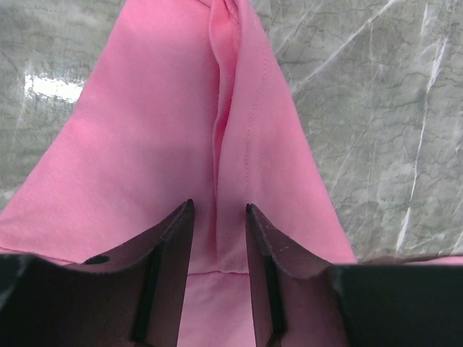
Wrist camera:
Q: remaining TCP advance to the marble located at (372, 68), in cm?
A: 7.1
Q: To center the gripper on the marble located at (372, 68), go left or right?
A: right
